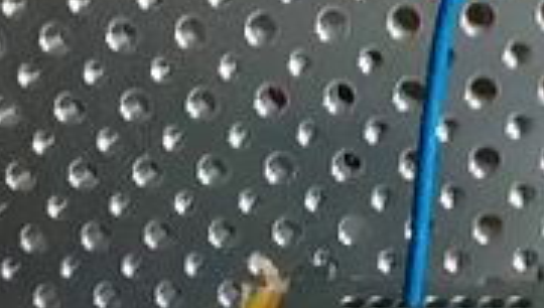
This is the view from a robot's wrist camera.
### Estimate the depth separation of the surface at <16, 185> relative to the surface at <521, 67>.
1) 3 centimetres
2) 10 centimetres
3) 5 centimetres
3

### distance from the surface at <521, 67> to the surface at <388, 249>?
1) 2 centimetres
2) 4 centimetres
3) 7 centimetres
3

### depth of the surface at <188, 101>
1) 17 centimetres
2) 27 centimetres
2

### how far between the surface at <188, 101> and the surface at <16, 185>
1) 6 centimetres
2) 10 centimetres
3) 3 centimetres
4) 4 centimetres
1

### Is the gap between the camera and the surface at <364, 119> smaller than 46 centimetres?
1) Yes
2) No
1

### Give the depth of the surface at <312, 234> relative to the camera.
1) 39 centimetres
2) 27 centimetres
2

